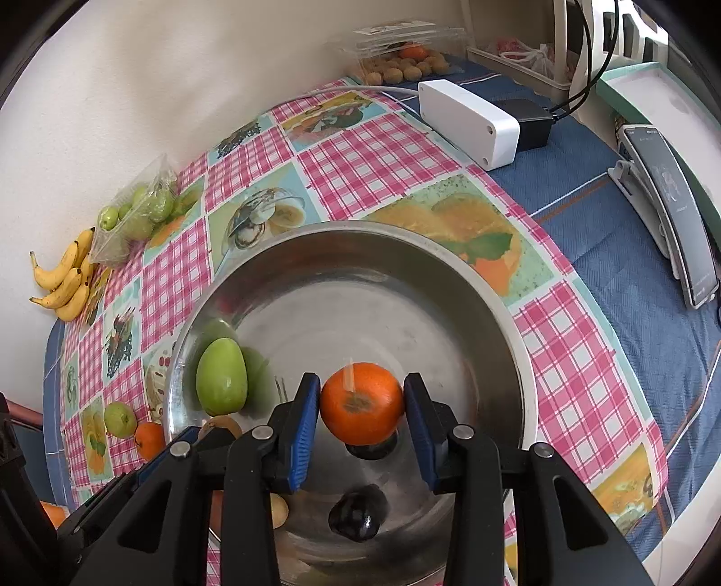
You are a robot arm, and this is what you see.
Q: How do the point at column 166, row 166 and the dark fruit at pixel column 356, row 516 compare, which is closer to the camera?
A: The dark fruit at pixel column 356, row 516
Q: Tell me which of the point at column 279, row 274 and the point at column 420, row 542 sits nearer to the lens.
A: The point at column 420, row 542
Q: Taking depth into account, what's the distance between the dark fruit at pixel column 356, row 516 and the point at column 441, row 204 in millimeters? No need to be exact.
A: 213 mm
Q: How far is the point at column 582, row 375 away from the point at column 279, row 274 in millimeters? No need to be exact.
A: 213 mm
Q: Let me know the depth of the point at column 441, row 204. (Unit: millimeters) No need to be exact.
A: 193 mm
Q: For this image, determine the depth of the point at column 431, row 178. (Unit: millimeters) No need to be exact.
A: 205 mm
